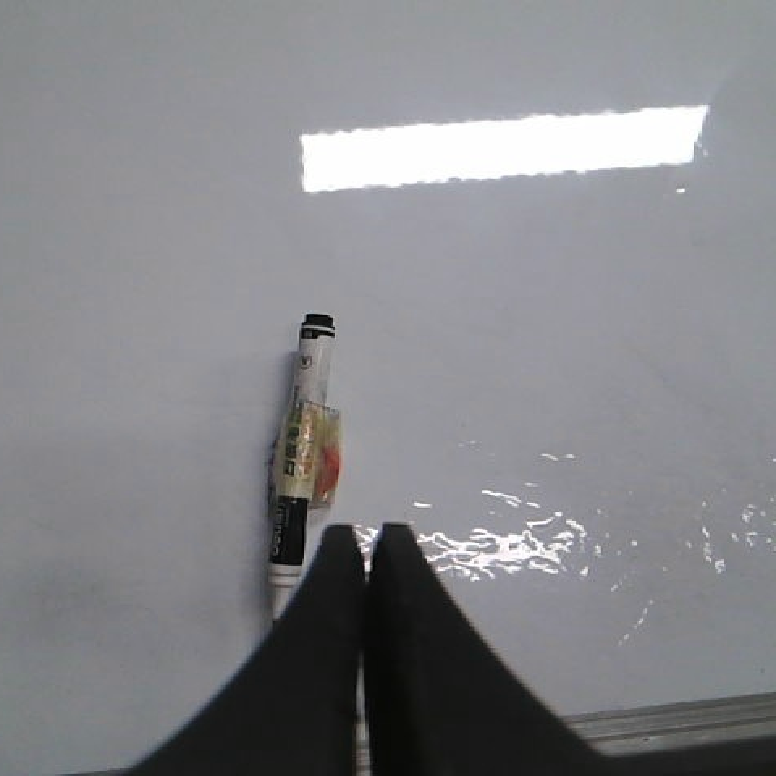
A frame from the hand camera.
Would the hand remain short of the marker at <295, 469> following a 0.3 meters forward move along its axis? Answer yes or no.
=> no
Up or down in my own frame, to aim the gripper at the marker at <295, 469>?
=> Down
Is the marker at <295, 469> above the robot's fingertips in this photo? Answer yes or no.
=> Yes
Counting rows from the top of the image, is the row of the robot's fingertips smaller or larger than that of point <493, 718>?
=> Smaller
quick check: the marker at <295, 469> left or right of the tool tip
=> Left!
